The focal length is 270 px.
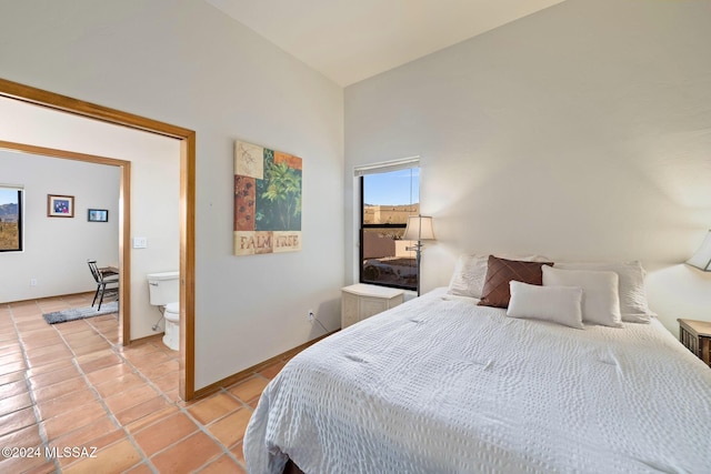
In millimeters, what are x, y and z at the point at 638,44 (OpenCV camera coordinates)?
(2002, -1361, 1928)

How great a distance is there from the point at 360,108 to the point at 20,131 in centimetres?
314

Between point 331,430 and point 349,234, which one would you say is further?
point 349,234

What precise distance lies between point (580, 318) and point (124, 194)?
166 inches

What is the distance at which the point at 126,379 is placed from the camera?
2.31 m

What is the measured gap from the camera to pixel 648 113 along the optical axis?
1902 millimetres

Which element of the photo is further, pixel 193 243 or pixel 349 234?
pixel 349 234

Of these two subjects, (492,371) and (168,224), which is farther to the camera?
(168,224)

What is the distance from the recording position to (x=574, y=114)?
2129 millimetres

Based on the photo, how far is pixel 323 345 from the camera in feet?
4.31

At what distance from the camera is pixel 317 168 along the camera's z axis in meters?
3.11

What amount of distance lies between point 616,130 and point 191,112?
3.15 metres

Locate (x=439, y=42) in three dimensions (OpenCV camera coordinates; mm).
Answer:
(808, -1873, 2623)

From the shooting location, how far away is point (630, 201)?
6.43 ft

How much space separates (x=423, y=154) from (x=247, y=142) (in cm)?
173

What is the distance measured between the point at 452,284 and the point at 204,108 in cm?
248

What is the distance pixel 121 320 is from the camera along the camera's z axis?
117 inches

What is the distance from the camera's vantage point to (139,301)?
122 inches

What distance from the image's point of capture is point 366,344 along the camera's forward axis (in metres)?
1.33

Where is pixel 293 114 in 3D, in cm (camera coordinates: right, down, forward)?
(-64, -127, 282)

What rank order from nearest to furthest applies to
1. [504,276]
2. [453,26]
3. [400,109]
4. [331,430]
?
[331,430] < [504,276] < [453,26] < [400,109]

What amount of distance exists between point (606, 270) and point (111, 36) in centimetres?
354

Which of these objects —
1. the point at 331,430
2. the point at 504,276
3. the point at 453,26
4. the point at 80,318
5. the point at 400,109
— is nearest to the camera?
the point at 331,430
